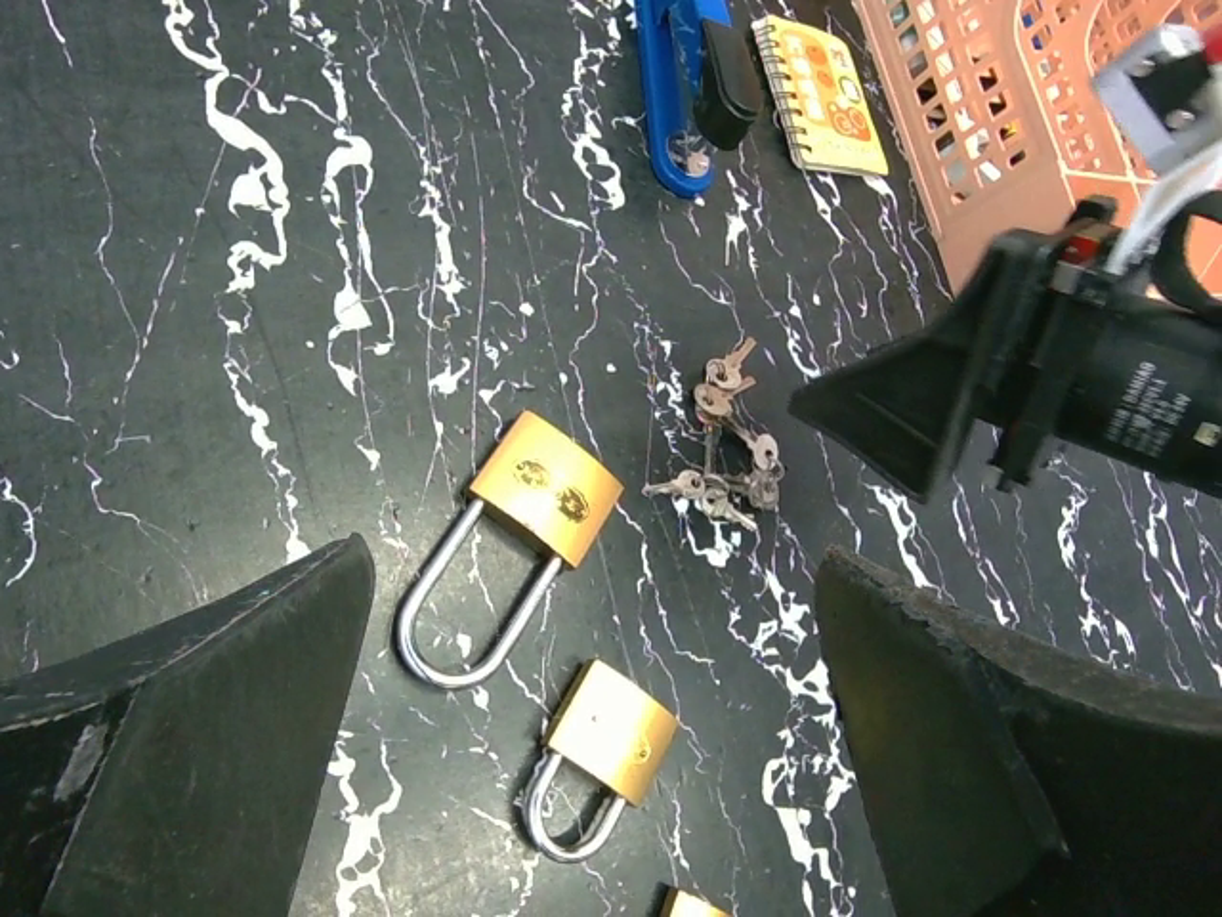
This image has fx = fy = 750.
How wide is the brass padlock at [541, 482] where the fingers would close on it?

1.9 inches

